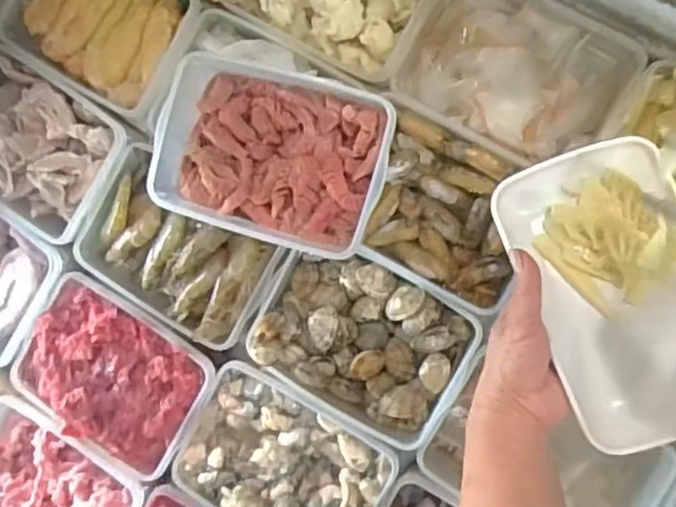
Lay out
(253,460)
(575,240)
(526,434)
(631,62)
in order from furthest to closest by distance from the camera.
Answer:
(253,460) > (631,62) > (575,240) > (526,434)

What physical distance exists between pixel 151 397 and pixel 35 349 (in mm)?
123

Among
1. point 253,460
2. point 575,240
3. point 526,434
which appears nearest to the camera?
point 526,434

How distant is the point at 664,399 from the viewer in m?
0.48

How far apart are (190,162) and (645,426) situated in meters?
0.40

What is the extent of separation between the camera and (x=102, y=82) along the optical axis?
24.89 inches

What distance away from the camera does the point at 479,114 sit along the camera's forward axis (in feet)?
1.84

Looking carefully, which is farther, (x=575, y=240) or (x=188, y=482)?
(x=188, y=482)

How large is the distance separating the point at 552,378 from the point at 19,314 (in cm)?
48.4

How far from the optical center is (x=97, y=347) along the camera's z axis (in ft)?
2.00

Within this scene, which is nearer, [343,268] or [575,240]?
[575,240]

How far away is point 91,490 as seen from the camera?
63.2 centimetres

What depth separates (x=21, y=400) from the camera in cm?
65.4

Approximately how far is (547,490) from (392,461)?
0.17 m

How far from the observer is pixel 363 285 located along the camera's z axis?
571mm

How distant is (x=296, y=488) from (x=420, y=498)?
113 mm

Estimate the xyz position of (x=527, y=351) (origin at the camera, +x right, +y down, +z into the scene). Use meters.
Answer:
(0.134, 0.069, 0.471)

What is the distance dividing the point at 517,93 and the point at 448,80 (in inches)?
2.33

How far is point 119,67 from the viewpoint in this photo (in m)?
0.62

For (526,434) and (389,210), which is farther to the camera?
(389,210)

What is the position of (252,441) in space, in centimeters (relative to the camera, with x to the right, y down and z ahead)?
(-7.6, 16.7, 60.1)

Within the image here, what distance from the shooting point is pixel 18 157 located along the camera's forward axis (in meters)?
0.61

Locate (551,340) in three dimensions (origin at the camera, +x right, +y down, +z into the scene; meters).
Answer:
(0.156, 0.063, 0.487)
